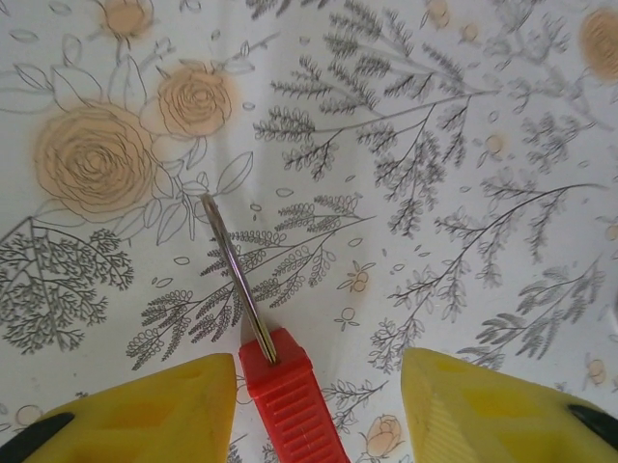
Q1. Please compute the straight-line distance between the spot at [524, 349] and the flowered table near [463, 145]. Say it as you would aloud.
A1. eleven centimetres

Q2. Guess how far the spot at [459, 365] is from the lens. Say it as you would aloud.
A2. eight centimetres

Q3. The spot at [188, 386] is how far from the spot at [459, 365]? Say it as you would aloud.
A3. six centimetres

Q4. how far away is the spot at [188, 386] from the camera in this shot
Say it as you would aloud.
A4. seven centimetres

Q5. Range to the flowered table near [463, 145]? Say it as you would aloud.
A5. eighteen centimetres

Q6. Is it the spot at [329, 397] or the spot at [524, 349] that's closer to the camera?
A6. the spot at [329, 397]

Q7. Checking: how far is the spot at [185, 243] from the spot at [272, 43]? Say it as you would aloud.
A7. nine centimetres

